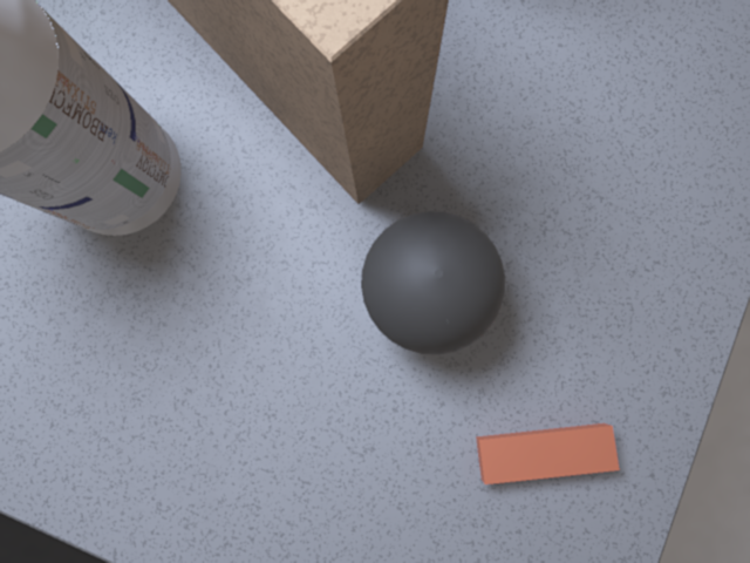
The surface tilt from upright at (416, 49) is 0°.
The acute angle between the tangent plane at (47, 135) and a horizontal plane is 90°.
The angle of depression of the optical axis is 83°.
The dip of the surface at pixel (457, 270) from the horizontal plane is 13°.
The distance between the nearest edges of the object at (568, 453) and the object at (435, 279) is 5 cm.
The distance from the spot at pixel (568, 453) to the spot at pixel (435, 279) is 12 cm.
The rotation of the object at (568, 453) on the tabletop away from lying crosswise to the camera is 6°.
